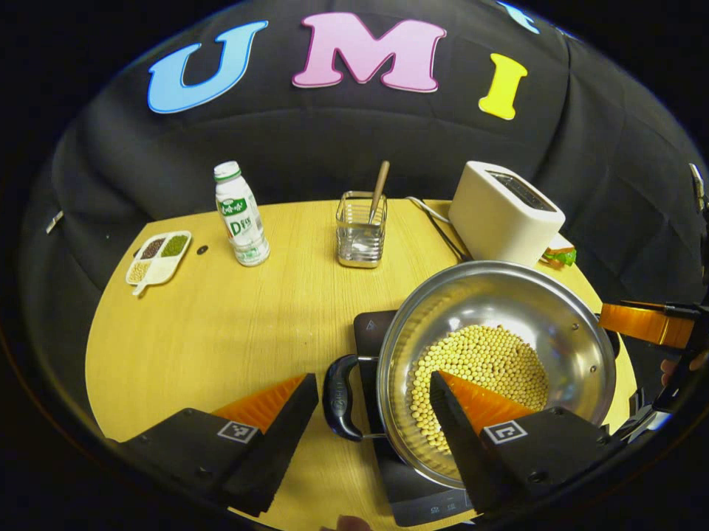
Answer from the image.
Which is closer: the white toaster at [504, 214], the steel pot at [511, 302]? The steel pot
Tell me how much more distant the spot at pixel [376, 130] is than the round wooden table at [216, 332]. 20.0 centimeters
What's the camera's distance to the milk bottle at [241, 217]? 31.5 centimeters
